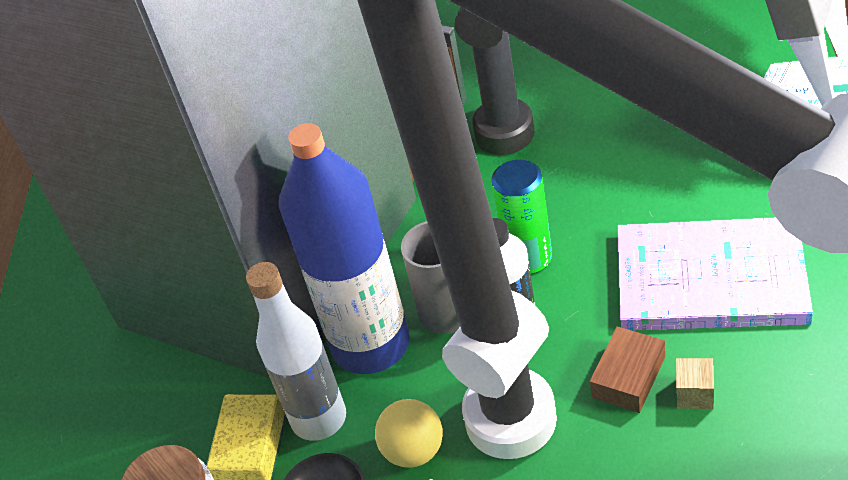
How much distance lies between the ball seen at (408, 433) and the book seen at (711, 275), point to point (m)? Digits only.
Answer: 0.37
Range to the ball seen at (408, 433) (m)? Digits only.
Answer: 1.21
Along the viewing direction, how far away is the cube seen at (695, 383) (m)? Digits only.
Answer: 1.23
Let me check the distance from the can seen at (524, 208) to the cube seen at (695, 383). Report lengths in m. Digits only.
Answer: 0.25
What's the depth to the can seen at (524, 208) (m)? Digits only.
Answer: 1.32
